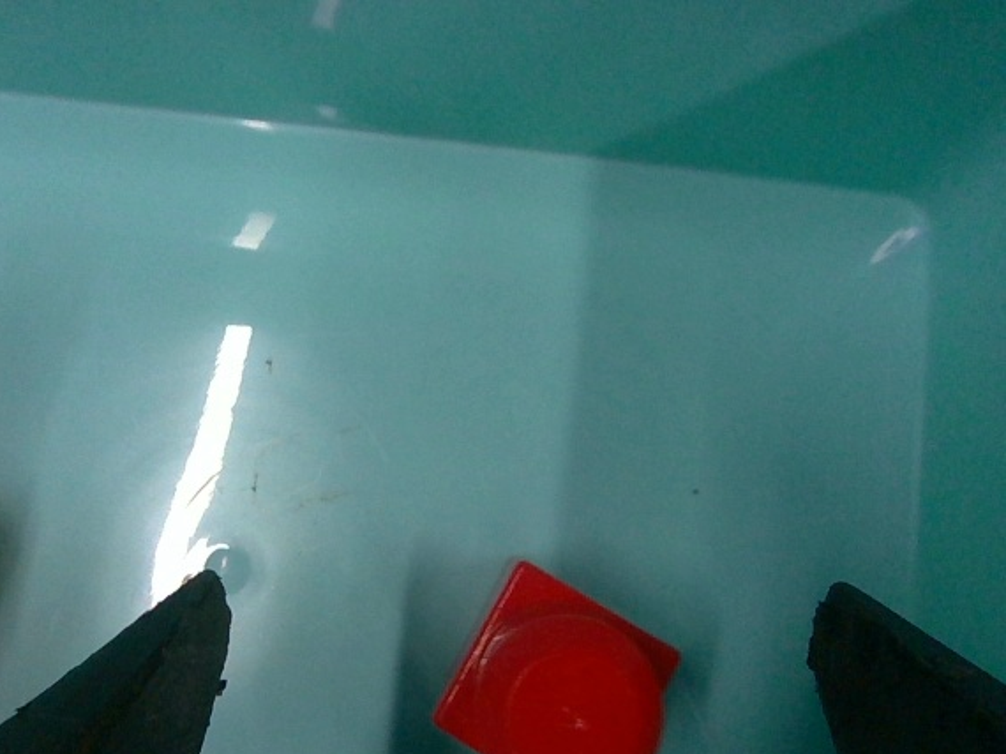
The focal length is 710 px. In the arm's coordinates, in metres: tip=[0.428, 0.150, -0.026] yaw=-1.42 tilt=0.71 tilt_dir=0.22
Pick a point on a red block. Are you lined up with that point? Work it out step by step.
Red block: pixel (556, 714)
Spot straight below the gripper: (508, 596)
Gap right in the image ≈ 0.006 m
Gap up in the image ≈ -0.015 m
Image right, in the arm's axes = (cos(yaw), sin(yaw)) = (cos(-1.42), sin(-1.42)) = (0.150, -0.989)
Image up, in the arm's axes = (-sin(yaw), cos(yaw)) = (0.989, 0.150)
Move = gap right × image right + gap up × image up = 0.006 × (0.150, -0.989) + (-0.015) × (0.989, 0.150) = (-0.014, -0.008) m
New position = tip + move = (0.428, 0.150) + (-0.014, -0.008) = (0.414, 0.142) m
Length of the move = √((-0.014)² + (-0.008)²) = 0.016 m
Lined up (within 0.02 m)? 0.016 < 0.02, so yes
